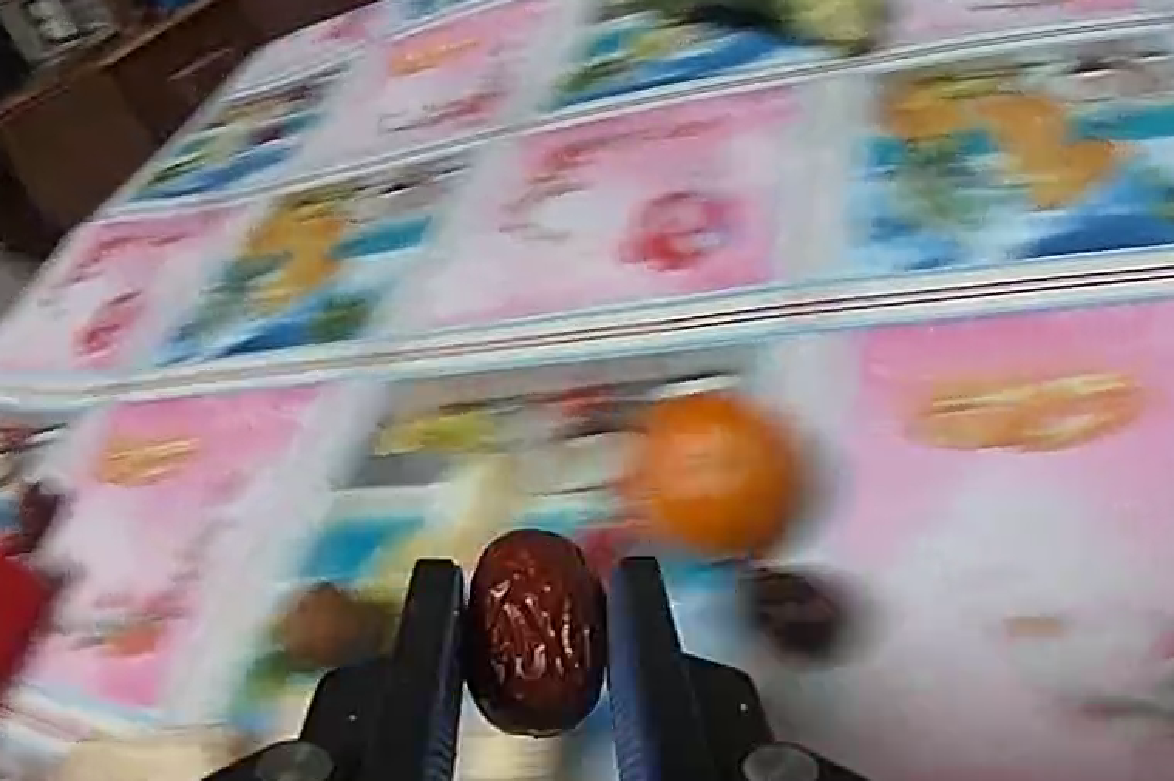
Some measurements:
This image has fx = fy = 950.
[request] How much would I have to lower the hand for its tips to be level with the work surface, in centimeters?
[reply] The drop is 6.4 cm.
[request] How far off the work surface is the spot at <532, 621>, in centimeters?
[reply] Its height is 7.6 cm.
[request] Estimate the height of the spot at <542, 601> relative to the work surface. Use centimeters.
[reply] Its height is 7.6 cm.
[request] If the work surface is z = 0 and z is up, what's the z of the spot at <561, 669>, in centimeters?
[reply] Its height is 7.1 cm.
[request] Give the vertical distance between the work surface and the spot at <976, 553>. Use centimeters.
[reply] It's 0.0 cm up.
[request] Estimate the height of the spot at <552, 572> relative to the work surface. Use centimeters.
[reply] Its height is 7.6 cm.
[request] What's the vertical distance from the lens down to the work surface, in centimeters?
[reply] It's 16.6 cm up.
